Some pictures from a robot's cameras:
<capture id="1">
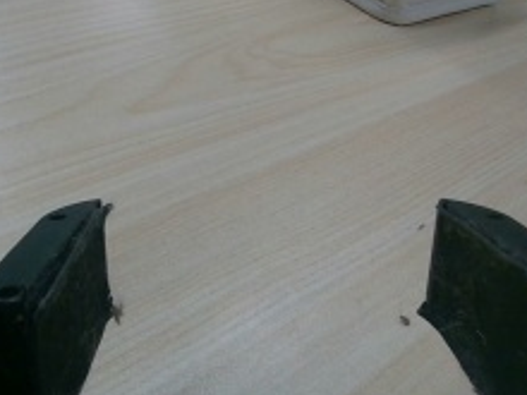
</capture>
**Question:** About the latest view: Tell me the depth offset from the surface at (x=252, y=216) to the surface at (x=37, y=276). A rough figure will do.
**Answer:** around -11 cm

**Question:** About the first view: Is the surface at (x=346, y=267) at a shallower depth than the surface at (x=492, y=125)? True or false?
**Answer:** true

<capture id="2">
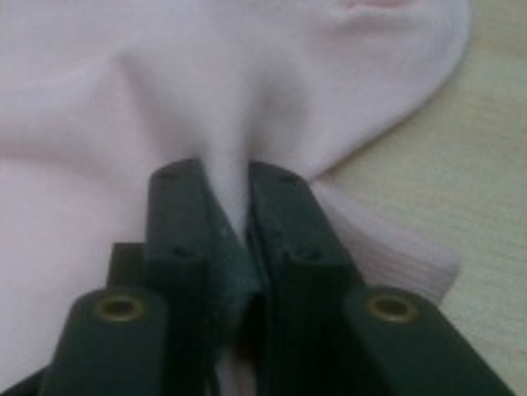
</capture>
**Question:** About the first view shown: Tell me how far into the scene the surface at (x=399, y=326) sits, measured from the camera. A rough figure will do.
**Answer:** around 16 cm

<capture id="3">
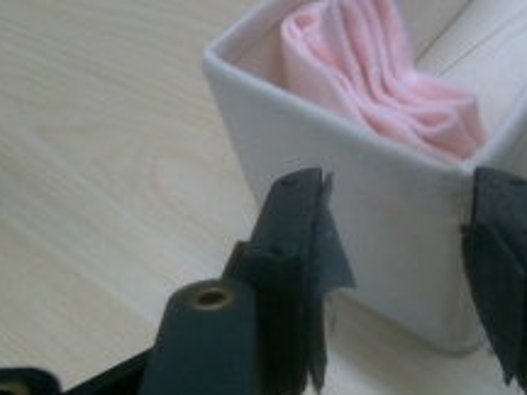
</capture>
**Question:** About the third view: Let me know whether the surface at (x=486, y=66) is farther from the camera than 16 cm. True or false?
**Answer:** true

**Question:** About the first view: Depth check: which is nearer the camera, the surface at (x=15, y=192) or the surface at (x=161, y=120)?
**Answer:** the surface at (x=15, y=192)

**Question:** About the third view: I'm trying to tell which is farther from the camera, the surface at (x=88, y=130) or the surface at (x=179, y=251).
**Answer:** the surface at (x=88, y=130)

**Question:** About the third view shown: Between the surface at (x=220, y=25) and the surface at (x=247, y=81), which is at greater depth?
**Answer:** the surface at (x=220, y=25)

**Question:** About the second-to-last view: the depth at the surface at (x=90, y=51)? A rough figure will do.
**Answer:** around 10 cm

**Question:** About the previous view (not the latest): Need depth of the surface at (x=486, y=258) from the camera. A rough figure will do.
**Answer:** around 12 cm

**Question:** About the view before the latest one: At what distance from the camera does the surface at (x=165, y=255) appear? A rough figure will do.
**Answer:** around 7 cm

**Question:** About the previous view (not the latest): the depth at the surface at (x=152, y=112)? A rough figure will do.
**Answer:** around 9 cm

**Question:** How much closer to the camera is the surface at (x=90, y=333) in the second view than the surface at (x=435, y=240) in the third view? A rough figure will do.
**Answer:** 8 cm

